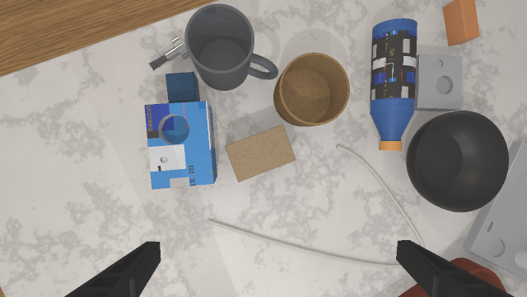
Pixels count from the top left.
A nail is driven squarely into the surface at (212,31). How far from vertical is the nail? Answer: 90 degrees
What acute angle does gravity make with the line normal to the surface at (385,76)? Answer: 48 degrees
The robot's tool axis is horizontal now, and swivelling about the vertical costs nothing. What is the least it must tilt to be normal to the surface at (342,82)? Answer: 1 degree
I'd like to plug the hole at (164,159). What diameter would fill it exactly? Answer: 0.8 centimeters
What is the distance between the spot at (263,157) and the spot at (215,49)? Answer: 16.9 centimeters
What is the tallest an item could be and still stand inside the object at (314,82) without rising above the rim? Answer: 5.9 centimeters
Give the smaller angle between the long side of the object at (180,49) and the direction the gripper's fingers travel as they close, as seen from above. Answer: 34 degrees
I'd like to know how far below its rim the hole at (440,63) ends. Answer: 0.3 centimeters
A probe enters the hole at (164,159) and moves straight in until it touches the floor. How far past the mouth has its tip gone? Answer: 0.4 centimeters
